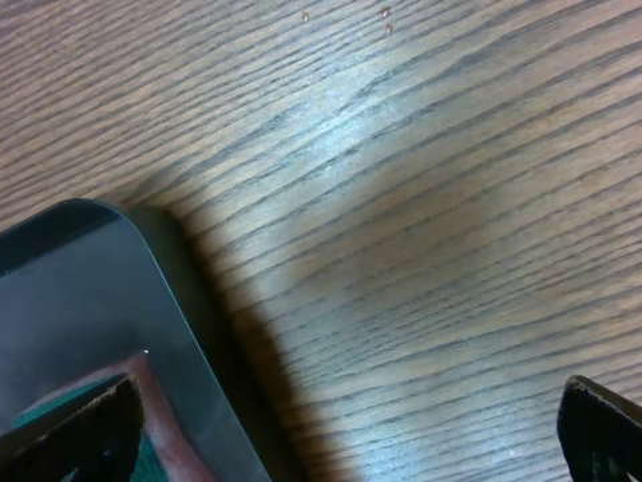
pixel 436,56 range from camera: 17 centimetres.
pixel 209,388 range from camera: 21 centimetres.
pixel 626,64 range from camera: 16 centimetres.
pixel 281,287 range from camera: 20 centimetres.
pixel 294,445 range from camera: 22 centimetres.
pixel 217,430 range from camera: 22 centimetres.
